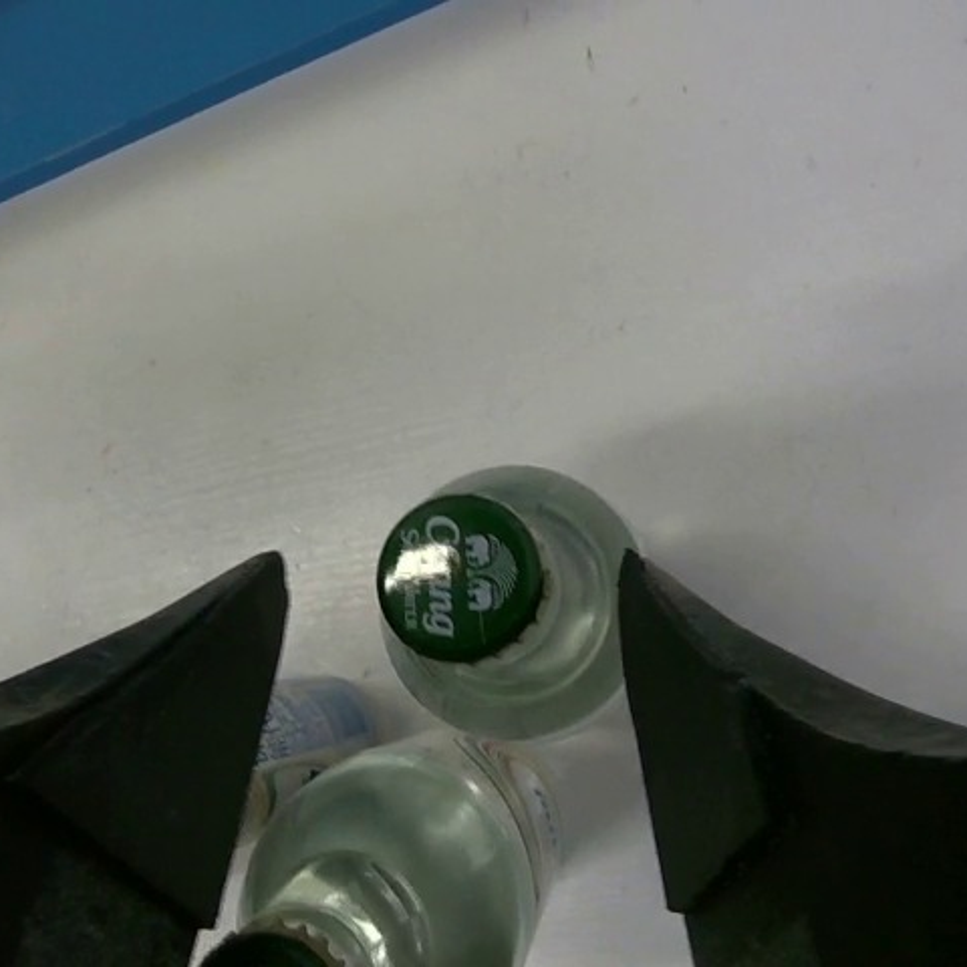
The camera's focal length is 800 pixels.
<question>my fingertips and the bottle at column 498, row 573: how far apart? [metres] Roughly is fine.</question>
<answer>0.03 metres.</answer>
